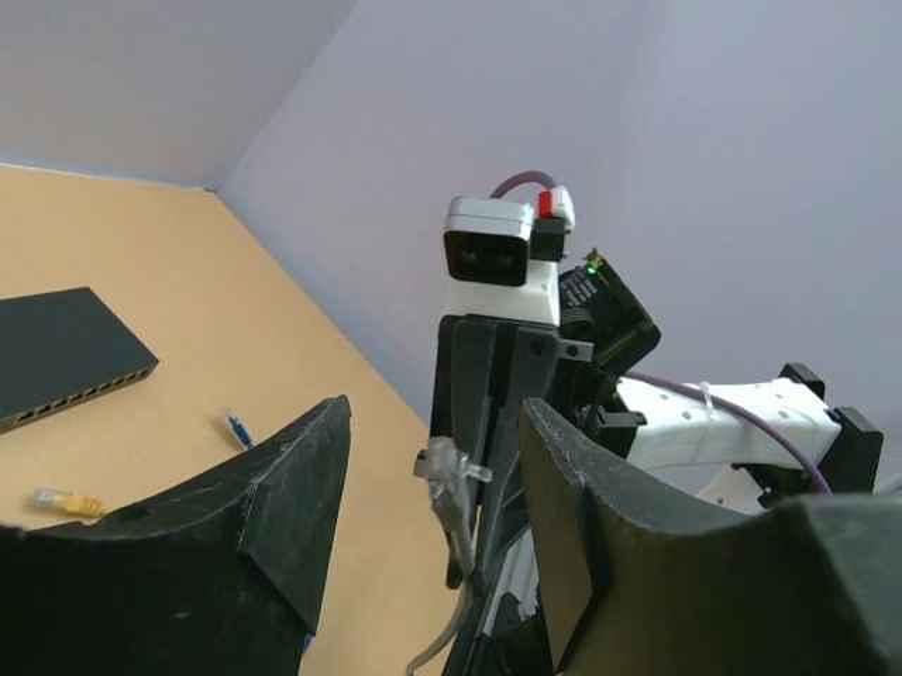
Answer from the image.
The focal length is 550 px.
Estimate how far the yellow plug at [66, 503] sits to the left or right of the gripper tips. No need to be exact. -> 268mm to the left
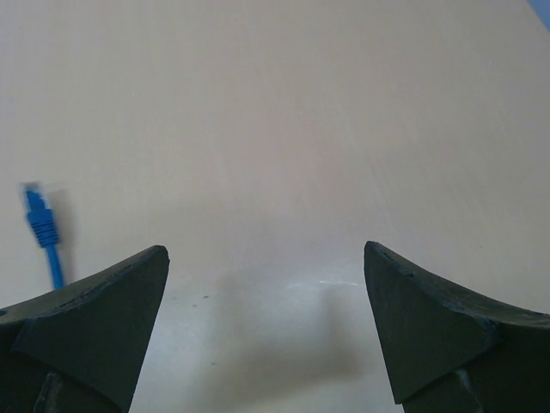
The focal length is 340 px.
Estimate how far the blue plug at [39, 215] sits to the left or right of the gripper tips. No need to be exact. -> 140mm to the left
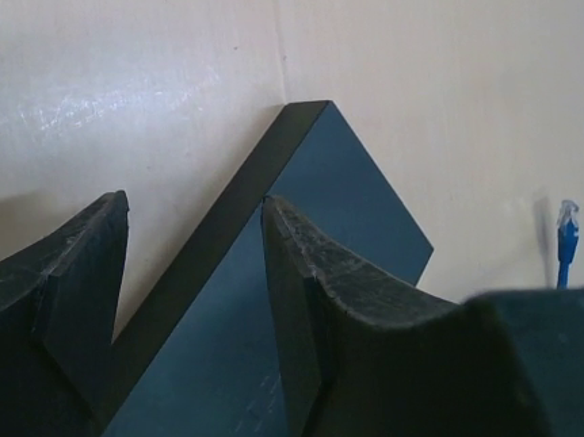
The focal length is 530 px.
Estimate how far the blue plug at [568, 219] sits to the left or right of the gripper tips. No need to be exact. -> 248mm to the right
